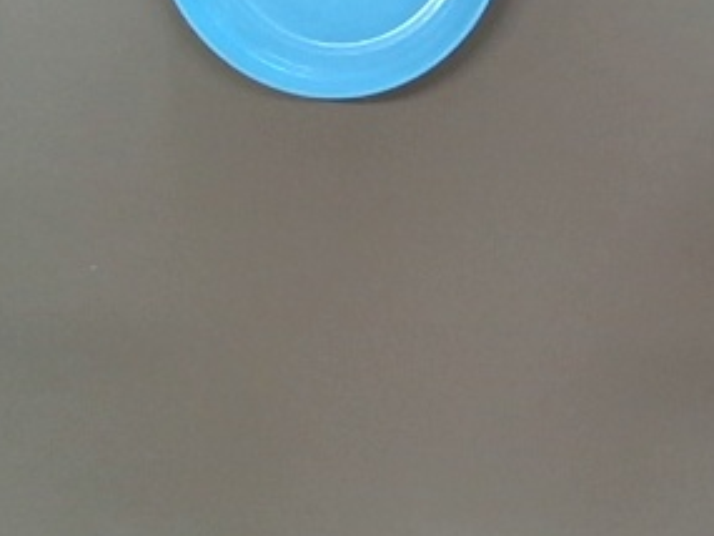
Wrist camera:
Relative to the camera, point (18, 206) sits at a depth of 630 mm.
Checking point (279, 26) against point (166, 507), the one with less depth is point (279, 26).
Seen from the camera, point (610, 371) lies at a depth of 597 mm.
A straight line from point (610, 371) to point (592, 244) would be 83 mm long.
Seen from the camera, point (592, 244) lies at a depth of 577 mm.
